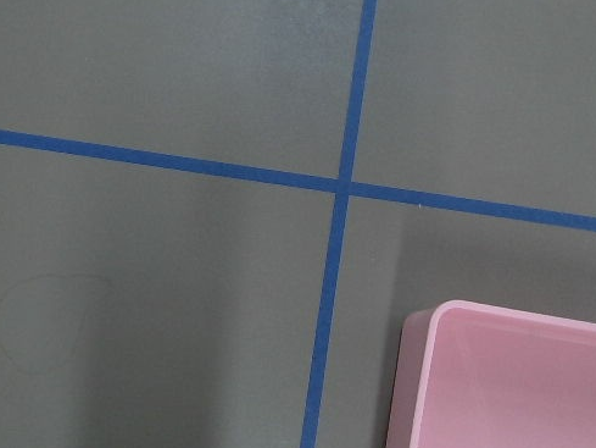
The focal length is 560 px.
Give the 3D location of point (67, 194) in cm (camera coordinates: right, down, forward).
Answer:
(-16.7, -2.1, 40.4)

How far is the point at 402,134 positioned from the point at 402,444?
0.214 meters

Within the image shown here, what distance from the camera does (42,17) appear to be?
417 millimetres

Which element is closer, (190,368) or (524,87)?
(190,368)

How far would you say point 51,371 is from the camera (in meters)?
0.390

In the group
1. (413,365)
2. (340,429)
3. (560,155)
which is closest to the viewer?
(413,365)

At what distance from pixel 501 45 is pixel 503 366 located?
0.771ft

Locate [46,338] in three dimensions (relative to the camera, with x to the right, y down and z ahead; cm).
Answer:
(-17.7, 8.1, 39.3)

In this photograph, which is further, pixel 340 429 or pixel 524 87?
pixel 524 87

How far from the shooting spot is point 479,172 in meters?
0.416

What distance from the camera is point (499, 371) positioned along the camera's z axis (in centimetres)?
39.9

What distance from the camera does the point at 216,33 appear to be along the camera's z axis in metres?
0.420

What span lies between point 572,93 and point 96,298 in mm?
379

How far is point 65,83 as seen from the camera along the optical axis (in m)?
0.412

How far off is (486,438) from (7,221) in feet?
1.220

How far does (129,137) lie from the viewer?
1.345 feet

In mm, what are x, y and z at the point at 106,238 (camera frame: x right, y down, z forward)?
(-138, 11, 402)

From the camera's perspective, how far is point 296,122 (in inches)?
16.35

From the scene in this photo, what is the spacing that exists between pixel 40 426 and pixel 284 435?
0.557 ft

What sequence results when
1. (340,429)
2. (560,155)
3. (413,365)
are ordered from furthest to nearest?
(560,155) → (340,429) → (413,365)

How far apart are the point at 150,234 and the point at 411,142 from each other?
0.202m

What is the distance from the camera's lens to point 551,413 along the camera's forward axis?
15.64 inches
